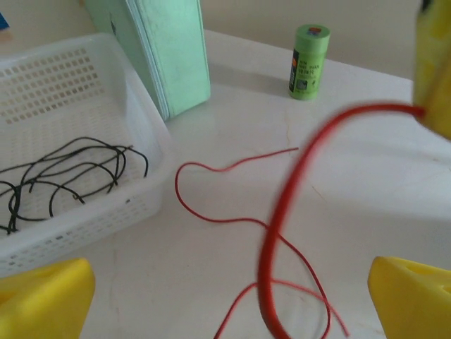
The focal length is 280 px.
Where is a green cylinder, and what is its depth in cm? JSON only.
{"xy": [312, 37], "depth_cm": 39.8}
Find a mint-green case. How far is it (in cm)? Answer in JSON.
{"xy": [158, 33], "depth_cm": 33.7}
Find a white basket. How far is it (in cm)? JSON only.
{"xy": [68, 90], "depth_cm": 47.1}
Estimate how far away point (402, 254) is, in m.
0.300
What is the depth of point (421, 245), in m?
0.304
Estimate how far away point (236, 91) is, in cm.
50.1
